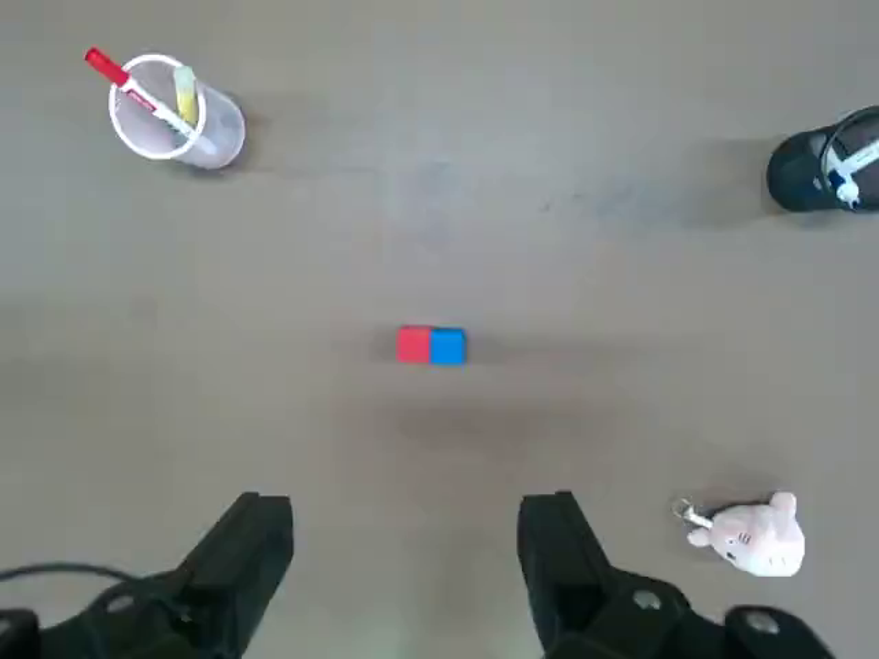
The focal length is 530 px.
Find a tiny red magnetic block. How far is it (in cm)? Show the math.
Location: (414, 337)
Edge pixels: (414, 326), (414, 363)
Size in pixels = 363 − 326 = 37 px
Actual size ≈ 4.0 cm
Distance from the camera = focal length × actual size / size in pixels = 530 × 4.0 / 37 = 57.3 cm
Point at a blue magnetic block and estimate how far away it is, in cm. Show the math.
Location: (447, 339)
Edge pixels: (430, 346), (466, 346)
Size in pixels = 466 − 430 = 36 px
Actual size ≈ 3.8 cm
Distance from the camera = focal length × actual size / size in pixels = 530 × 3.8 / 36 = 55.9 cm
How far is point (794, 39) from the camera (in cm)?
53.2
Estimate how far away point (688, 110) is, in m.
0.548
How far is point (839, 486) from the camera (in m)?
0.613
